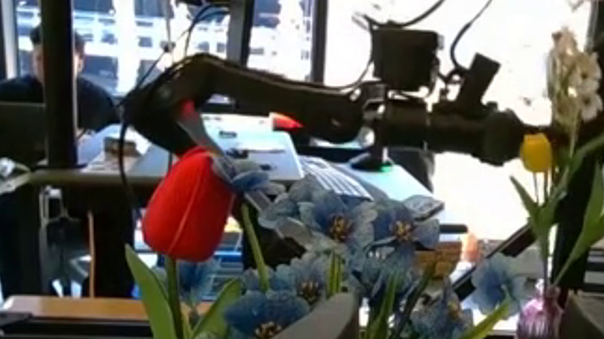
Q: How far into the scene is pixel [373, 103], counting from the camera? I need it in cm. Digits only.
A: 67.7
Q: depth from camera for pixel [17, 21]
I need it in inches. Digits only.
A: 136.3
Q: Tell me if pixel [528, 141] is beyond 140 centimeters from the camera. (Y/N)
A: N
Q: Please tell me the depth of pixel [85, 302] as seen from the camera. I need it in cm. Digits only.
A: 92.1
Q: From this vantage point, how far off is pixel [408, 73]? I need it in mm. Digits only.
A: 661
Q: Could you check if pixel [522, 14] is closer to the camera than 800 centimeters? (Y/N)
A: Y
